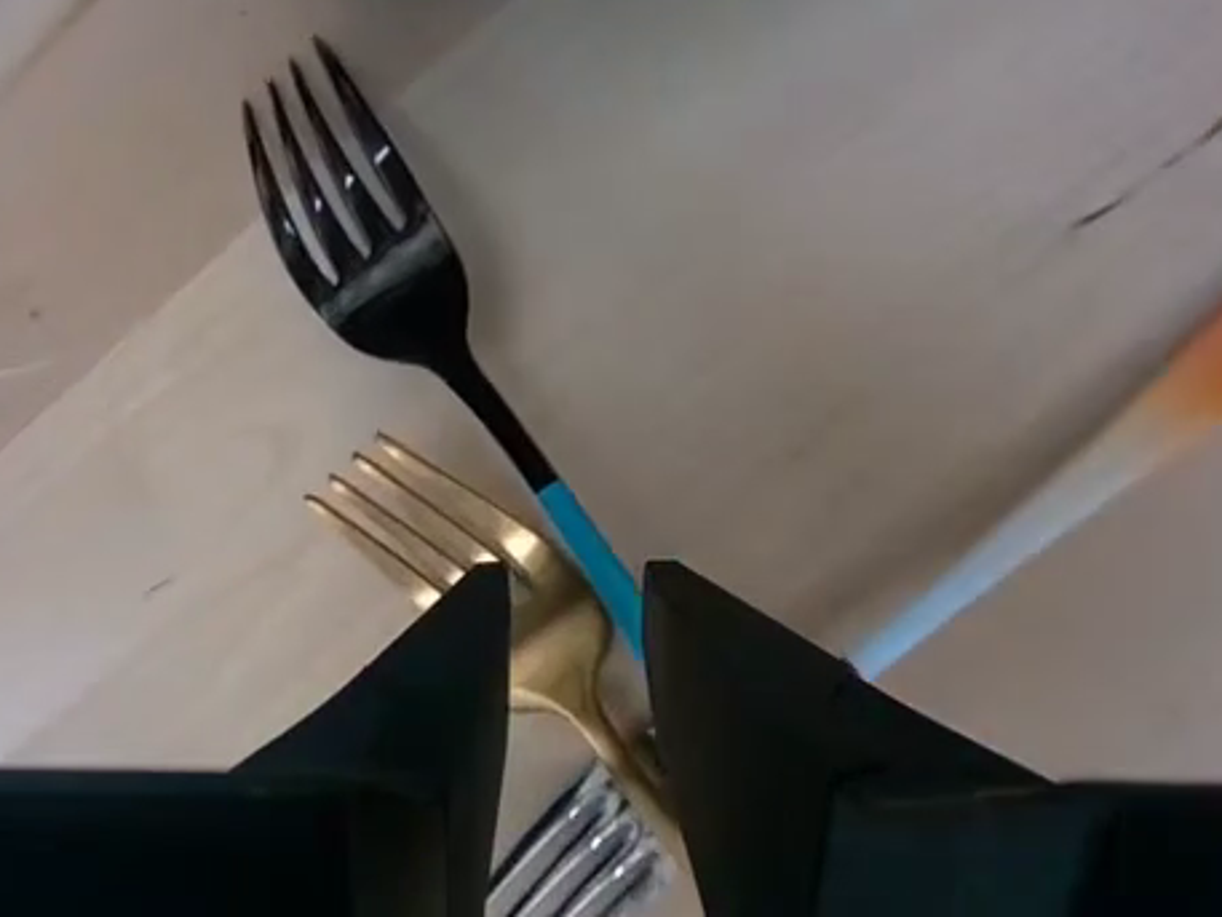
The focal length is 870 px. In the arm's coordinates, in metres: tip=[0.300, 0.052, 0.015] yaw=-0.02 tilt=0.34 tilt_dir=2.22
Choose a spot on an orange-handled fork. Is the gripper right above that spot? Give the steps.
Orange-handled fork: pixel (1207, 380)
Spot straight below the gripper: (591, 557)
Offset right in the image ~ 0.079 m
Offset up in the image ~ 0.027 m
Image right, in the arm's axes = (cos(yaw), sin(yaw)) = (cos(-0.02), sin(-0.02)) = (1.000, -0.020)
Image up, in the arm's axes = (-sin(yaw), cos(yaw)) = (0.020, 1.000)
Move = offset right * image right + offset up * image up = 0.079 * (1.000, -0.020) + 0.027 * (0.020, 1.000) = (0.080, 0.025) m
Target = tip + move = (0.300, 0.052) + (0.080, 0.025) = (0.380, 0.077) m
Length of the move = sqrt(0.080**2 + 0.025**2) = 0.084 m
Lined up (within 0.02 m)? 0.084 >= 0.02, so no
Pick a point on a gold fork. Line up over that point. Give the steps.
Gold fork: pixel (429, 514)
Spot straight below the gripper: (591, 557)
Offset right in the image ~ -0.026 m
Offset up in the image ~ 0.005 m
Image right, in the arm's axes = (cos(yaw), sin(yaw)) = (cos(-0.02), sin(-0.02)) = (1.000, -0.020)
Image up, in the arm's axes = (-sin(yaw), cos(yaw)) = (0.020, 1.000)
Move = offset right * image right + offset up * image up = -0.026 * (1.000, -0.020) + 0.005 * (0.020, 1.000) = (-0.026, 0.006) m
Target = tip + move = (0.300, 0.052) + (-0.026, 0.006) = (0.274, 0.058) m
Length of the move = sqrt((-0.026)**2 + 0.006**2) = 0.027 m
Lined up already (within 0.02 m)? 0.027 >= 0.02, so no
